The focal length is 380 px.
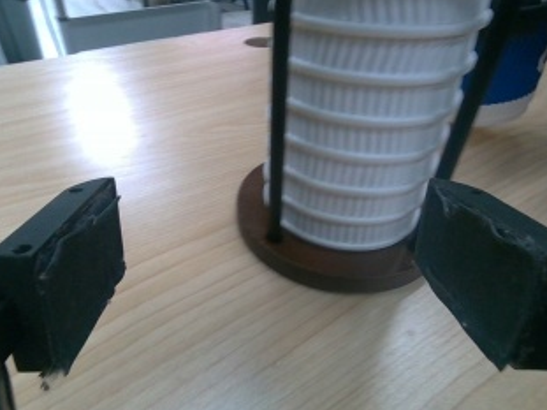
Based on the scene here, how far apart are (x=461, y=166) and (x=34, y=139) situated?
300 millimetres

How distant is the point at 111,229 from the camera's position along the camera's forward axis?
0.305 feet

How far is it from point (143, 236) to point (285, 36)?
0.122 m

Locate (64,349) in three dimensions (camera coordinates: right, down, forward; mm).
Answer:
(-40, 28, 71)

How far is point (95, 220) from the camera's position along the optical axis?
8.4 cm

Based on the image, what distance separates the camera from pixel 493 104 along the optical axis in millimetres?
259

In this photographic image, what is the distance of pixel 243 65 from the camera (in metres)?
0.408

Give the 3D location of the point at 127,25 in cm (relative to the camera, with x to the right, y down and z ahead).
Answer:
(-66.3, -81.4, 167.8)

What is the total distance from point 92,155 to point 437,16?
22.1 centimetres

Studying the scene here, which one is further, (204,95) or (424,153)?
(204,95)

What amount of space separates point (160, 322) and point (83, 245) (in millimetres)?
84

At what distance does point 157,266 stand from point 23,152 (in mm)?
158

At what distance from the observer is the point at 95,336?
0.146 meters

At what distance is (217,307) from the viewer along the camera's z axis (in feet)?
0.526

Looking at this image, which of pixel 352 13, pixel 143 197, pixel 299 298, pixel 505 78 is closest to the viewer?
pixel 352 13

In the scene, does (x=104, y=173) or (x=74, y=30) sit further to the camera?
(x=74, y=30)

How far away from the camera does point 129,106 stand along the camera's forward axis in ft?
1.045

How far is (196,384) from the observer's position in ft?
0.438

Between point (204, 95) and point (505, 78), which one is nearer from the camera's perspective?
point (505, 78)

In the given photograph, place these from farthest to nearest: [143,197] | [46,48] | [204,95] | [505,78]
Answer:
1. [46,48]
2. [204,95]
3. [505,78]
4. [143,197]

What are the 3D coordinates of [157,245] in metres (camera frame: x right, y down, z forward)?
(-0.058, 0.020, 0.188)

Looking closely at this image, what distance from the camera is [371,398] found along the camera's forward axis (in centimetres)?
13.3

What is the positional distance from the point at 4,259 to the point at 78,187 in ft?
0.098
